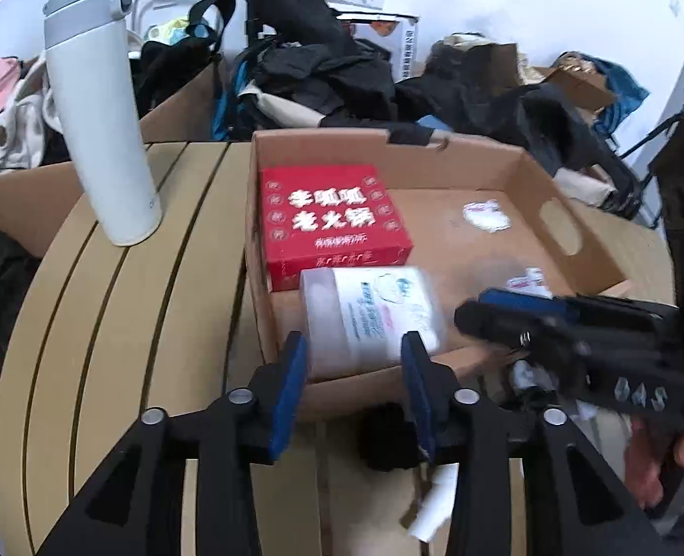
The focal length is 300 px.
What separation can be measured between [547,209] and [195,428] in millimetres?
361

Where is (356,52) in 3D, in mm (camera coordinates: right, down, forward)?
(26, -467, 504)

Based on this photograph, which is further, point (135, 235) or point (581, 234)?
point (581, 234)

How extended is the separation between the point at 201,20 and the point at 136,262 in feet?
1.720

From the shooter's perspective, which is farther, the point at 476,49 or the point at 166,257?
the point at 476,49

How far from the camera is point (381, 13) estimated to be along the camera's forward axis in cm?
50.2

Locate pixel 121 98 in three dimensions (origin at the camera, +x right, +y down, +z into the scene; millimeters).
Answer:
(-150, -117, 136)

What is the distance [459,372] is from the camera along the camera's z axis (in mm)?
130

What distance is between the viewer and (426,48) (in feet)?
2.038

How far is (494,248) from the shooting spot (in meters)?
0.274

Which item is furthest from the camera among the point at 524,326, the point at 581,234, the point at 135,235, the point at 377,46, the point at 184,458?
the point at 377,46

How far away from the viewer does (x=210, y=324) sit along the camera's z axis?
194 millimetres

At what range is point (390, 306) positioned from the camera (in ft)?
0.559

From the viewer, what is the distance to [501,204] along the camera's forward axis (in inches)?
12.68

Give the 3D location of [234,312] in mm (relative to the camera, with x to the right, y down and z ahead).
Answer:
(-75, 24, 202)

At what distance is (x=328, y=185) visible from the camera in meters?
0.238

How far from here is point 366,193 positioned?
24.0 cm

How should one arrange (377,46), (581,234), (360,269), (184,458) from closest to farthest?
(184,458), (360,269), (581,234), (377,46)

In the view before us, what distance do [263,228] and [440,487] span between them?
0.204 meters

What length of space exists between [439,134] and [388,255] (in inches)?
6.10

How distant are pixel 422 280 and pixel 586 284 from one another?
209 mm

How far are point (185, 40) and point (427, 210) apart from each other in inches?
19.05
